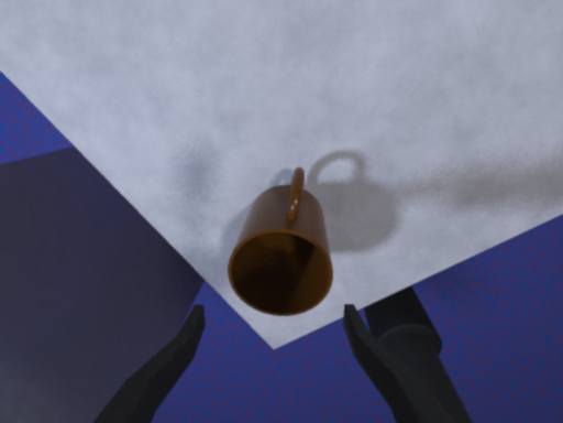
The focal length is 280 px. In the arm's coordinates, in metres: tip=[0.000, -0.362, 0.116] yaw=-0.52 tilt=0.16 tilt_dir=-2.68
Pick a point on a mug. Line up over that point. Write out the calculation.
Mug: at (283, 258)
Going straight down, the gripper lands at: (287, 209)
Offset right in the picture: about -0.003 m
Offset up in the picture: about -0.059 m
Picture right, in the arm's axes = (cos(yaw), sin(yaw)) = (cos(-0.52), sin(-0.52)) = (0.868, -0.497)
Picture up, in the arm's axes = (-sin(yaw), cos(yaw)) = (0.497, 0.868)
Move = offset right * picture right + offset up * picture up = -0.003 * (0.868, -0.497) + (-0.059) * (0.497, 0.868) = (-0.032, -0.050) m
New position = tip + move = (0.000, -0.362) + (-0.032, -0.050) = (-0.032, -0.412) m
Length of the move = sqrt((-0.032)^2 + (-0.050)^2) = 0.059 m
Lined up before moving (within 0.02 m)? 0.059 >= 0.02, so no
